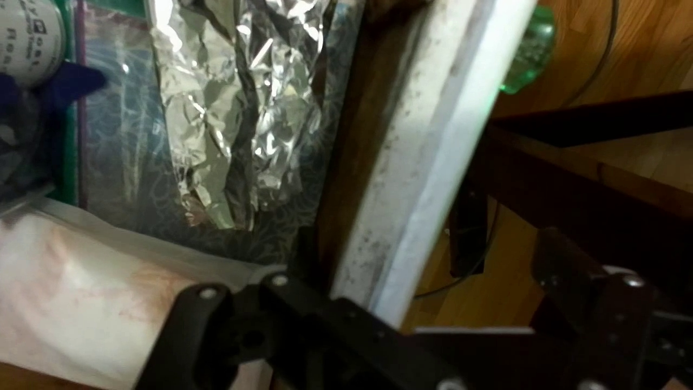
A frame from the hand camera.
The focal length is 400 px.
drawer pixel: (423, 157)
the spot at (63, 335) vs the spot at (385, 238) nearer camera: the spot at (385, 238)
